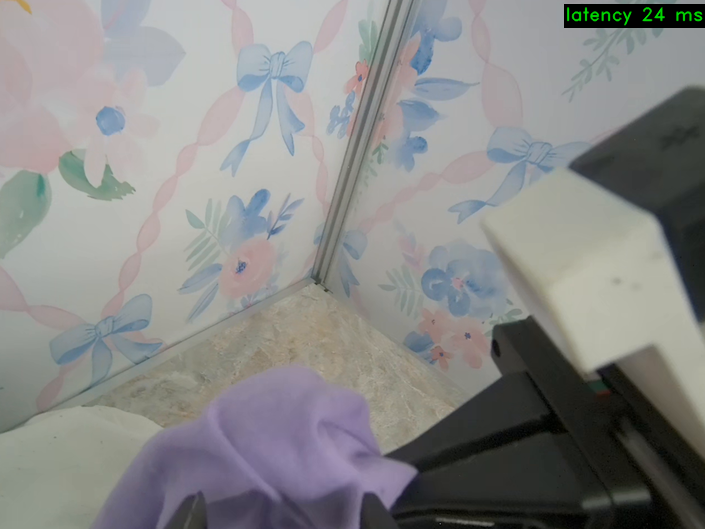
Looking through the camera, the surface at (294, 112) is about 592 mm away.
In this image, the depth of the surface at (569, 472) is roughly 113 mm.
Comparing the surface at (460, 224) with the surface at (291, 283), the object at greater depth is the surface at (291, 283).
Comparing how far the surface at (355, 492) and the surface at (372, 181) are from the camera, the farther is the surface at (372, 181).
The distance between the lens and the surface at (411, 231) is 769 mm.
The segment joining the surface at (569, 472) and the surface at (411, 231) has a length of 667 mm.
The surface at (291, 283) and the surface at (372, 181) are 264 mm apart.
